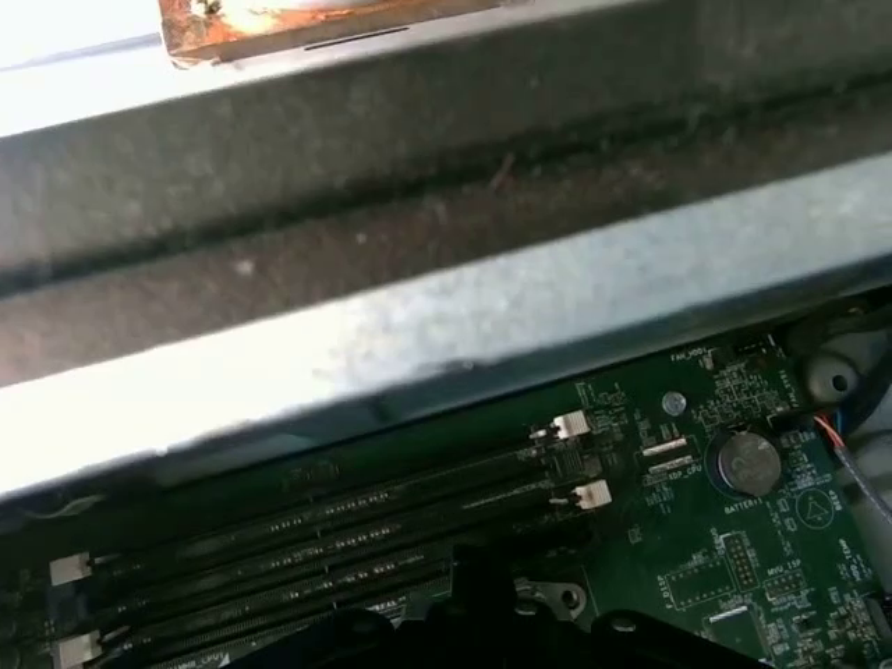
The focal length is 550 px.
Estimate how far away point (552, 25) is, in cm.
3.1
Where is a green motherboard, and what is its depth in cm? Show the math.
Pixel: (744, 554)
Opposite edges: (132, 501), (843, 500)
Apparent size = sqrt((843 - 132)^2 + (501 - 500)^2) = 711 px
Physical size: about 22.3 cm
Depth = focal length * physical size / apparent size = 550 * 22.3 / 711 = 17.3 cm
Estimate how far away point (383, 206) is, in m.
0.030
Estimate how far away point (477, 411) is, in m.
0.177
